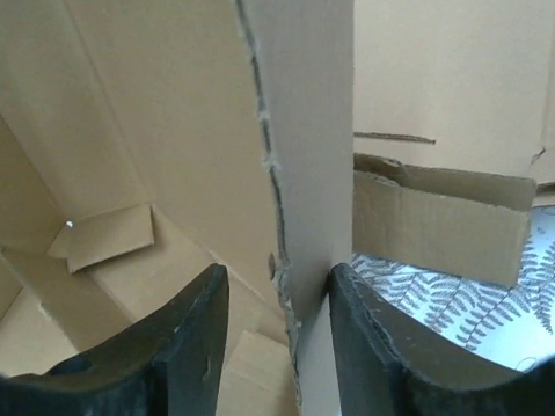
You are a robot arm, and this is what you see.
If the left half of the photo were blacked out, could you still see the part of the box at (x=509, y=16)?
yes
To fix the centring error on the cardboard at (x=68, y=96), should the camera be rotated left or right?
left
